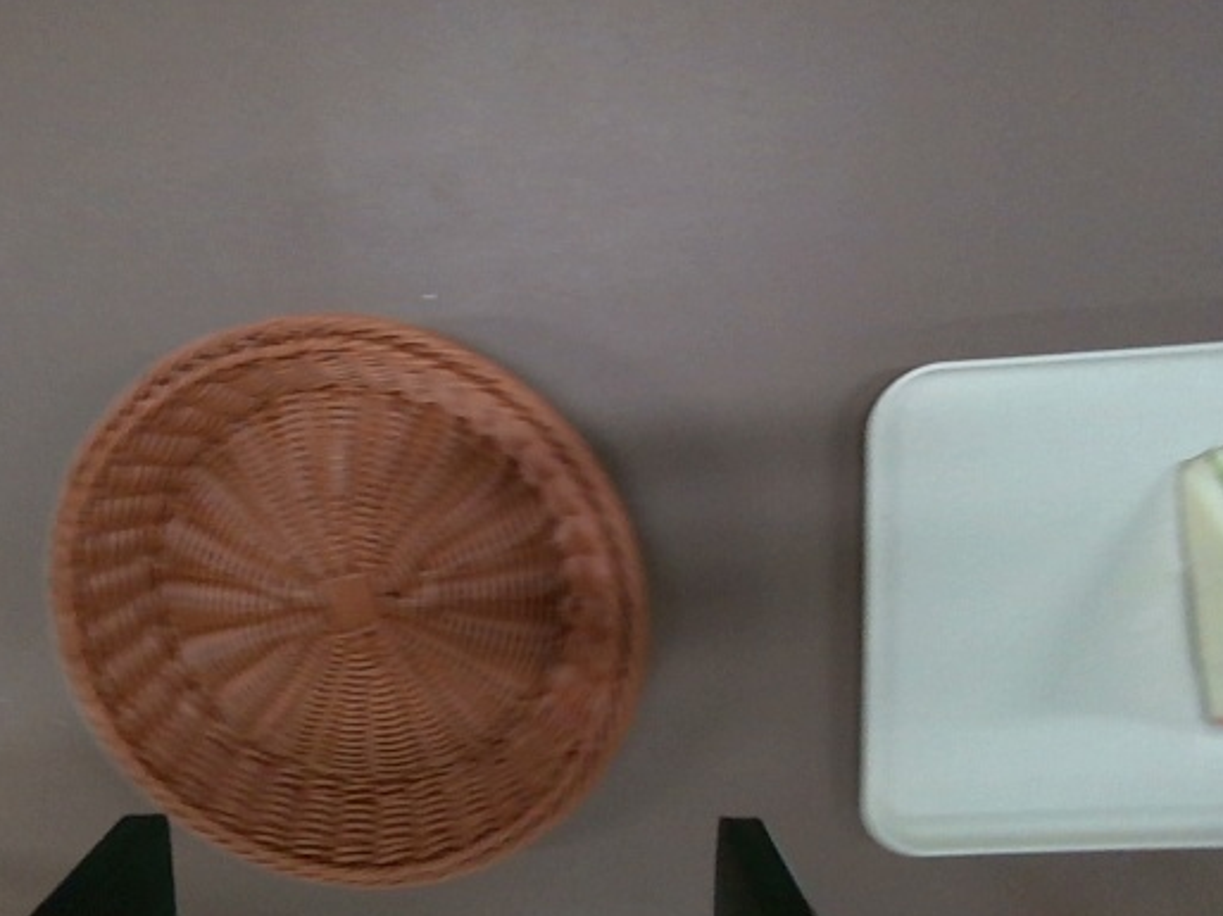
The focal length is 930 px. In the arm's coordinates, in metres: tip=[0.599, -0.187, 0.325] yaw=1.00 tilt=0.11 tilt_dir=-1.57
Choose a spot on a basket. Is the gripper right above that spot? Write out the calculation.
Basket: pixel (348, 600)
Where the gripper would land: (546, 503)
Error right in the image ≈ -0.105 m
Error up in the image ≈ -0.054 m
Image right, in the arm's axes = (cos(yaw), sin(yaw)) = (cos(1.00), sin(1.00)) = (0.540, 0.841)
Image up, in the arm's axes = (-sin(yaw), cos(yaw)) = (-0.841, 0.540)
Move = error right · image right + error up · image up = -0.105 · (0.540, 0.841) + (-0.054) · (-0.841, 0.540) = (-0.011, -0.117) m
Target = tip + move = (0.599, -0.187) + (-0.011, -0.117) = (0.588, -0.304) m
Length of the move = √((-0.011)² + (-0.117)²) = 0.118 m
Lined up (within 0.02 m)? 0.118 ≥ 0.02, so no
